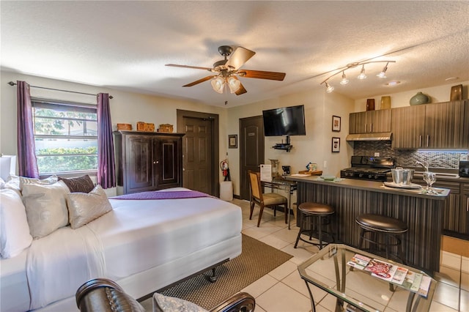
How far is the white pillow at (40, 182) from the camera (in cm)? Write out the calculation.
Edge pixels: (18, 183), (57, 181)
Physical size ≈ 34.6 cm
Size in the image = √((57 − 18)² + (183 − 181)²) = 39 px
Focal length ≈ 200 px
Depth = focal length × physical size / size in the image = 200 × 34.6 / 39 = 177.4 cm
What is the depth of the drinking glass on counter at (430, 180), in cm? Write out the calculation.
Edge pixels: (429, 171), (429, 193)
Physical size ≈ 23.6 cm
Size in the image = 193 − 171 = 22 px
Depth = focal length × physical size / size in the image = 200 × 23.6 / 22 = 214.5 cm
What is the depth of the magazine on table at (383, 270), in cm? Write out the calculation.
Edge pixels: (367, 265), (394, 274)
Physical size ≈ 22.2 cm
Size in the image = √((394 − 367)² + (274 − 265)²) = 28 px
Depth = focal length × physical size / size in the image = 200 × 22.2 / 28 = 158.6 cm
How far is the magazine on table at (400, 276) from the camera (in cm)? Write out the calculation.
Edge pixels: (403, 267), (396, 283)
Physical size ≈ 13.0 cm
Size in the image = √((403 − 396)² + (283 − 267)²) = 17 px
Depth = focal length × physical size / size in the image = 200 × 13.0 / 17 = 152.9 cm
